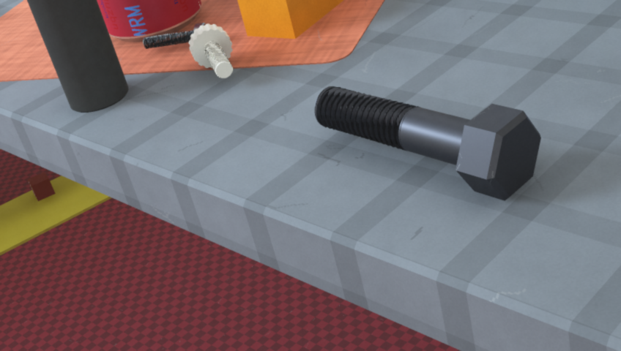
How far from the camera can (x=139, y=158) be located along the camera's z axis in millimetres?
360

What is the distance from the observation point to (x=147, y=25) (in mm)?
461

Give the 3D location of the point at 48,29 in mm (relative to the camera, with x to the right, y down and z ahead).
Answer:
(-113, -63, 388)

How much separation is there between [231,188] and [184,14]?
0.565 feet

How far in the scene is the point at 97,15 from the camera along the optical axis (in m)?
0.395

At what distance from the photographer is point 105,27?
402 mm

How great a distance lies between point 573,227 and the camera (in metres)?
0.262

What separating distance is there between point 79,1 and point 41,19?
0.018 m

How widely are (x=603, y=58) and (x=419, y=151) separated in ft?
0.319

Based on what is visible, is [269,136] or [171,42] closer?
[269,136]

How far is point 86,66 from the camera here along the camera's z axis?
0.397 m

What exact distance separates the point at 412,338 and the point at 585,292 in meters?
1.296

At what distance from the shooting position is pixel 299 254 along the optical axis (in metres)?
0.306

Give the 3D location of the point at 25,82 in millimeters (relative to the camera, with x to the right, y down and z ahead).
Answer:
(-146, -47, 459)

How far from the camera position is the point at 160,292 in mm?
1775

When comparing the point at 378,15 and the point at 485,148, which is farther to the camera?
the point at 378,15

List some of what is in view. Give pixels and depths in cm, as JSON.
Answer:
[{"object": "bolt", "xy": [471, 145], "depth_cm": 27.5}]
